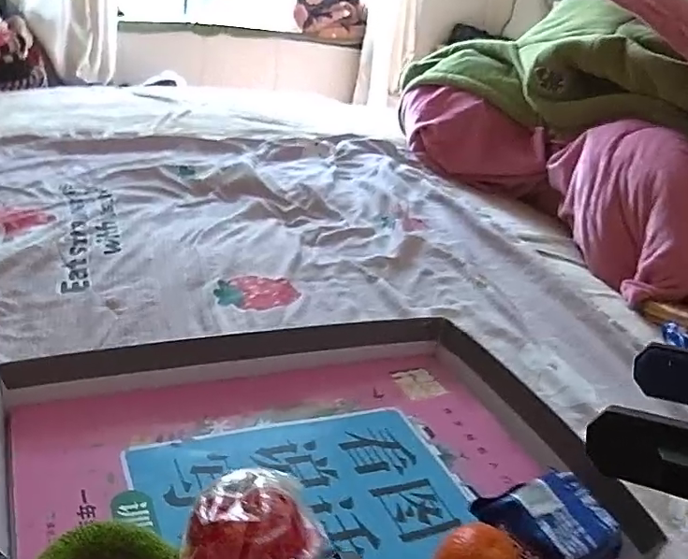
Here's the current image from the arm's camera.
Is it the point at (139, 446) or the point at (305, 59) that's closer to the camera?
the point at (139, 446)
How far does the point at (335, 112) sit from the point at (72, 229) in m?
about 1.078 m
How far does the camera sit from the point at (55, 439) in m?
about 0.266 m
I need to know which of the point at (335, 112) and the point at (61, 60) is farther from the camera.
the point at (61, 60)
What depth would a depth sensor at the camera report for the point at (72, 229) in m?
about 0.510 m
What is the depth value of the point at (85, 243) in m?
about 0.487 m
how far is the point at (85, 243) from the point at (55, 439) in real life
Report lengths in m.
about 0.264 m
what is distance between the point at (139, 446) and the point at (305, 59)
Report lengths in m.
about 2.958 m
